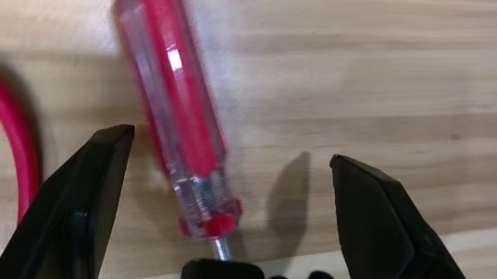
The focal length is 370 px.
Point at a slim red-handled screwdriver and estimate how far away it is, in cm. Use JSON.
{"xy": [148, 7], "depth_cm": 10.2}
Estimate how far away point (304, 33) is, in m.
0.134
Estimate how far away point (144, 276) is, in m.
0.129
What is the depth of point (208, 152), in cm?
11.5
